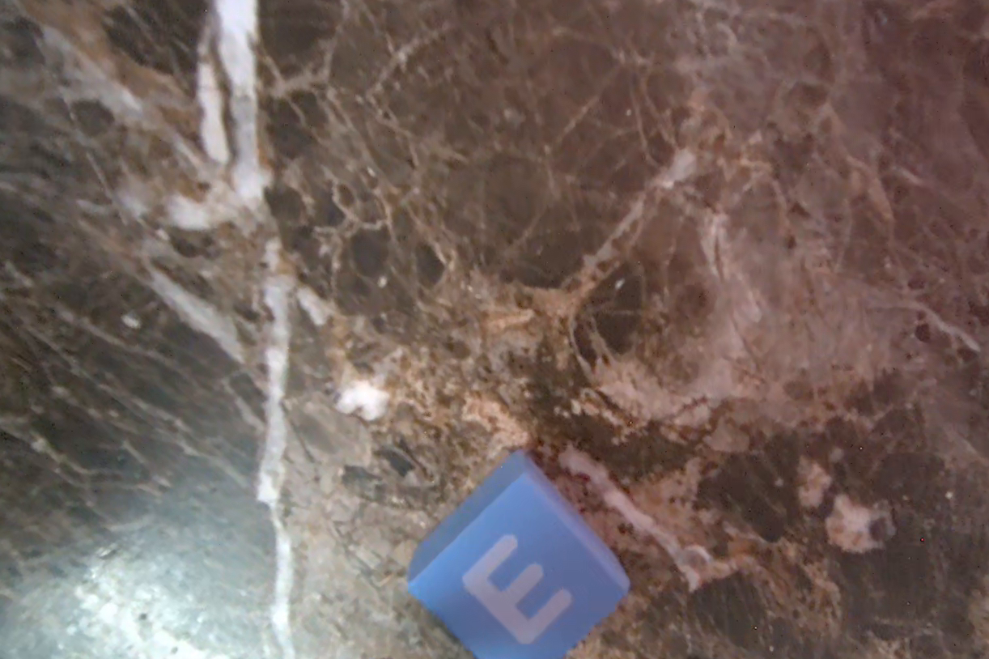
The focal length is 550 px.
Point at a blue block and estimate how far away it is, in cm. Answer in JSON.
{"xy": [513, 569], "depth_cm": 9.8}
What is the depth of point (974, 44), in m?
0.110
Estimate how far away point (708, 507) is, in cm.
11.8
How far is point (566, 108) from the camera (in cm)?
10.2
